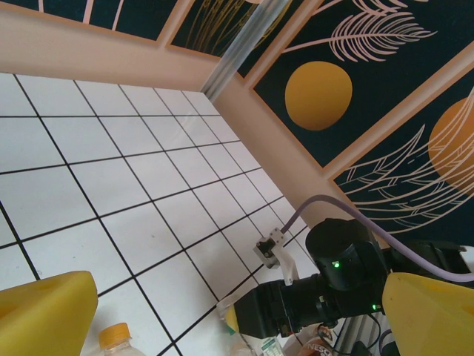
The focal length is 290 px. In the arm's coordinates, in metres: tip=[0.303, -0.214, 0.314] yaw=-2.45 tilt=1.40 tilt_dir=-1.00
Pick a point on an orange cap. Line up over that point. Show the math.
Orange cap: at (118, 337)
Going straight down, the gripper lands: below the picture
Gap right in the picture ≈ 0.036 m
Gap up in the picture ≈ 0.082 m
Picture right, in the arm's axes = (cos(yaw), sin(yaw)) = (cos(-2.45), sin(-2.45)) = (-0.770, -0.638)
Picture up, in the arm's axes = (-sin(yaw), cos(yaw)) = (0.638, -0.770)
Move = gap right · picture right + gap up · picture up = 0.036 · (-0.770, -0.638) + 0.082 · (0.638, -0.770) = (0.025, -0.086) m
New position = tip + move = (0.303, -0.214) + (0.025, -0.086) = (0.328, -0.300) m
Distance to move = √(0.025² + (-0.086)²) = 0.090 m
Lined up to begin with (within 0.02 m)? 0.090 ≥ 0.02, so no
